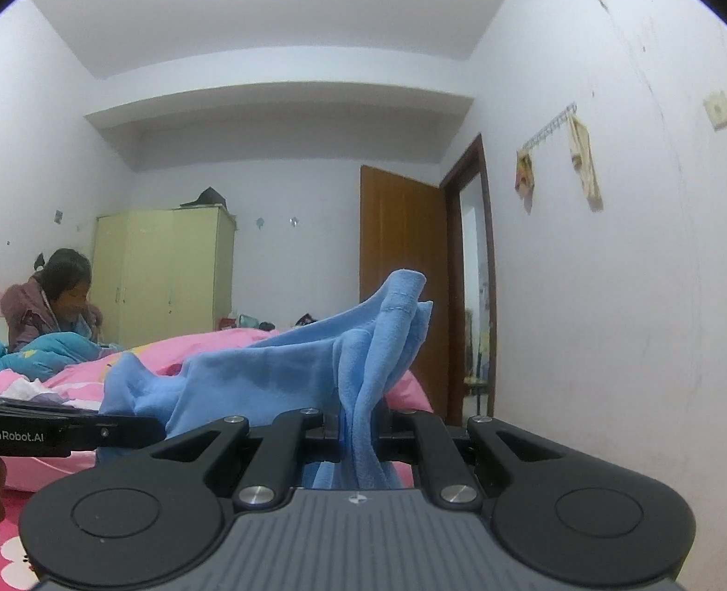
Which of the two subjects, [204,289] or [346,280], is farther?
[346,280]

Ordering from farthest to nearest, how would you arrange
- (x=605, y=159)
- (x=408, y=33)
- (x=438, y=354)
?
(x=438, y=354)
(x=408, y=33)
(x=605, y=159)

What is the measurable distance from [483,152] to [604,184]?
3.320 ft

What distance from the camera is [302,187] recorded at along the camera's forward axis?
8.219ft

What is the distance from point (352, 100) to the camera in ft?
6.69

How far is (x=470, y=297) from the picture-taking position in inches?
91.29

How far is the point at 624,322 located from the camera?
82.6 centimetres

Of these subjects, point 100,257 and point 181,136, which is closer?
point 100,257

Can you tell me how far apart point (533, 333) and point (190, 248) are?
2.01m

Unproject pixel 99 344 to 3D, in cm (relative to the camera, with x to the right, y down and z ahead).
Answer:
(-90.2, 15.4, 93.2)

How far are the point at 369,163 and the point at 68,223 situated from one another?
2.25m

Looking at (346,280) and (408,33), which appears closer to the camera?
(408,33)

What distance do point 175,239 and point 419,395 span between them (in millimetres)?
1936

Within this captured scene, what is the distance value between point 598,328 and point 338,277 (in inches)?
70.73

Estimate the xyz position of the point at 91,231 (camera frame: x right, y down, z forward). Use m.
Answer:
(-1.969, -0.500, 1.924)

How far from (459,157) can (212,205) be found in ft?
5.39

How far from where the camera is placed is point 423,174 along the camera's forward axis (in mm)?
2551

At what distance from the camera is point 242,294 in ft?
7.89

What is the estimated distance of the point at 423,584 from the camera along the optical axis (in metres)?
0.04

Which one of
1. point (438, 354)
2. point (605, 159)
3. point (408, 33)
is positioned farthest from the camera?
point (438, 354)

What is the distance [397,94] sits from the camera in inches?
75.53

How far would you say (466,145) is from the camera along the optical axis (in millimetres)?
2010

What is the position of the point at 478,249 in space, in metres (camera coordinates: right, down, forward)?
(0.763, -0.312, 2.216)
